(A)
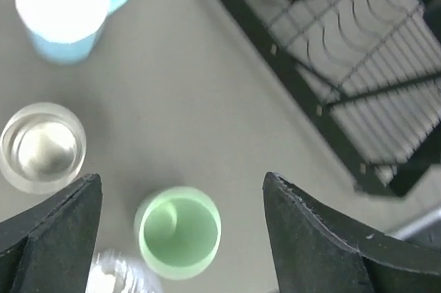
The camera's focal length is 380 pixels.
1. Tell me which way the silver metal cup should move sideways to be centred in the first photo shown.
right
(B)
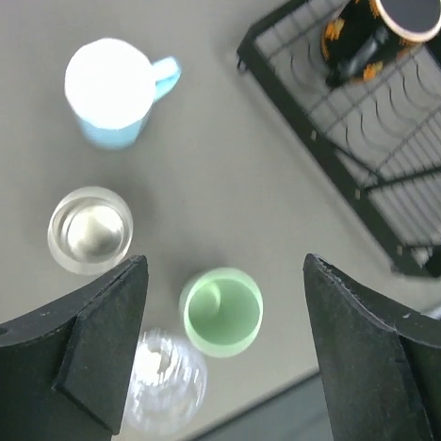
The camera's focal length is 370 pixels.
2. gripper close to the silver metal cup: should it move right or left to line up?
left
